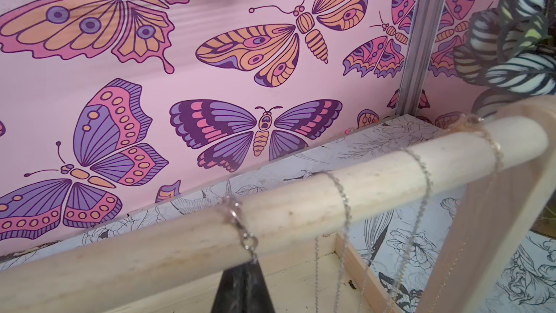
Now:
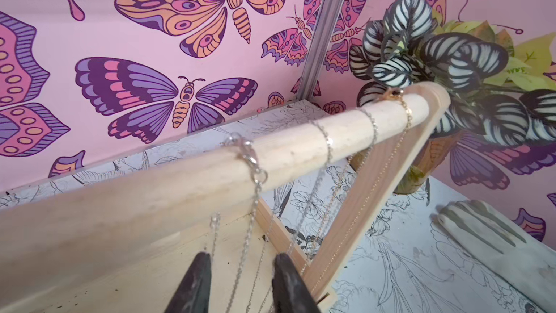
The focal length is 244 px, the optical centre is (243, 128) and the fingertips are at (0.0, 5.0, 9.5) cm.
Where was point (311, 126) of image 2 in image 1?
[325, 179]
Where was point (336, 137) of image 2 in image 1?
[357, 192]
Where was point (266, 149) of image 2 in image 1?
[257, 209]
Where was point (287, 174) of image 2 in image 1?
[285, 238]
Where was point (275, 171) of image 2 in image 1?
[269, 235]
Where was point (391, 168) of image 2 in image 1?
[499, 220]
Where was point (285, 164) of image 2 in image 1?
[280, 227]
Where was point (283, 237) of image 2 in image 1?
[373, 289]
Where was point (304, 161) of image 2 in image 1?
[307, 222]
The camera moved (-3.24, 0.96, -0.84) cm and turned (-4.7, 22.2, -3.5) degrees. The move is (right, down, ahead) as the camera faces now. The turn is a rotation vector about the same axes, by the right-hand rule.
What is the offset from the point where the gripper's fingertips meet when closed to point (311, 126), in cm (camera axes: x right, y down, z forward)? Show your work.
In image 1: (325, 179)
Lens distortion: small
Corrected for the turn = (325, 179) rotated by (4.7, -22.2, 3.5) degrees = (225, 158)
Disparity in x = 225 - 311 = -86 px
Pixels from centre = 225 - 243 = -18 px
Depth = (focal length * move right - pixels from centre * move ahead) / disparity = (244 * (-3.24) - (-18) * (-0.84)) / (-86) = (-790.56 - 15.12) / (-86) = -805.68 / (-86) = 9.4 cm
Right of the camera = (x - centre x) * depth / focal length = (311 - 243) * 9.4 / 244 = 2.6 cm
Down from the camera = (y - centre y) * depth / focal length = (126 - 128) * 9.4 / 244 = -0.1 cm
From the fingertips = (right, down, depth) - fingertips = (2.6, -0.1, 9.4) - (0.0, 5.0, 9.5) = (2.6, -5.1, -0.1) cm
Would closing now pinch that exact spot? no
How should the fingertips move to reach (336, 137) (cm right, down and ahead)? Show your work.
In image 1: (357, 192)
Lens distortion: small
Corrected for the turn = (357, 192) rotated by (4.7, -22.2, 3.5) degrees = (251, 169)
Disparity in x = 251 - 336 = -85 px
Pixels from centre = 251 - 243 = 8 px
Depth = (focal length * move right - pixels from centre * move ahead) / disparity = (244 * (-3.24) - 8 * (-0.84)) / (-85) = (-790.56 - (-6.72)) / (-85) = -783.84 / (-85) = 9.2 cm
Right of the camera = (x - centre x) * depth / focal length = (336 - 243) * 9.2 / 244 = 3.5 cm
Down from the camera = (y - centre y) * depth / focal length = (137 - 128) * 9.2 / 244 = 0.3 cm
From the fingertips = (right, down, depth) - fingertips = (3.5, 0.3, 9.2) - (0.0, 5.0, 9.5) = (3.5, -4.7, -0.3) cm
Would closing now pinch that exact spot? no
